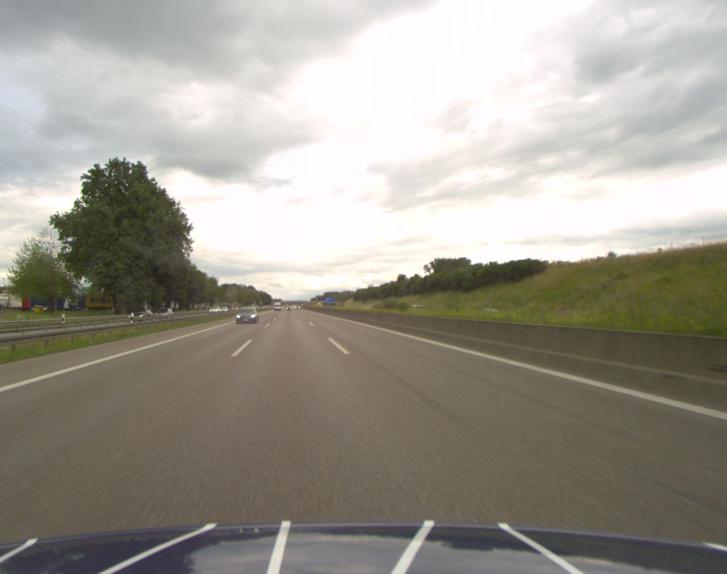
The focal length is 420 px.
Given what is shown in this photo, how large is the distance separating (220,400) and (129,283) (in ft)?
187

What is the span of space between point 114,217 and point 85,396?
55.6 m

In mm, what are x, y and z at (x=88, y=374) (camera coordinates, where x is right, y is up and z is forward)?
(-7123, -2228, 9669)

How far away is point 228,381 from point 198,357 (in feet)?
15.9

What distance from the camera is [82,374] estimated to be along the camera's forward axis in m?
9.60

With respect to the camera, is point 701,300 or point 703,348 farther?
point 701,300

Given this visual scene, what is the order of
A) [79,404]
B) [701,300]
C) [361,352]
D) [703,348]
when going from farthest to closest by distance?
[701,300], [361,352], [703,348], [79,404]

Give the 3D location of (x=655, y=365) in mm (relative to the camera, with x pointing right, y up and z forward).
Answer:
(4719, -1337, 8073)

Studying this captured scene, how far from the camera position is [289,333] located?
79.7 ft

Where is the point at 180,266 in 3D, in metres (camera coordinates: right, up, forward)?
(-30.45, 3.40, 65.15)

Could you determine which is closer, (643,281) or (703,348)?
(703,348)

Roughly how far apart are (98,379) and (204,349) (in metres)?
6.66

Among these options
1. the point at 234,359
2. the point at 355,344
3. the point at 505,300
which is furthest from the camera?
the point at 505,300

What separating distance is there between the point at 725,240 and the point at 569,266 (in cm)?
2443

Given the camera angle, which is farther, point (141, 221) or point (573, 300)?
point (573, 300)

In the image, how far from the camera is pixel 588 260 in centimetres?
7334

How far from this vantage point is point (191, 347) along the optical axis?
15.9 meters

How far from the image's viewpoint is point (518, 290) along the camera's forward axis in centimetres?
8059

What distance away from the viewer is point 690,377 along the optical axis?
7406 mm

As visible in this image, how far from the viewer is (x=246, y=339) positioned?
19.6 metres

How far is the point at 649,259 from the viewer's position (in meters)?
60.5

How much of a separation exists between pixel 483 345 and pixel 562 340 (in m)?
3.76

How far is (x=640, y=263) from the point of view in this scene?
61.6 meters
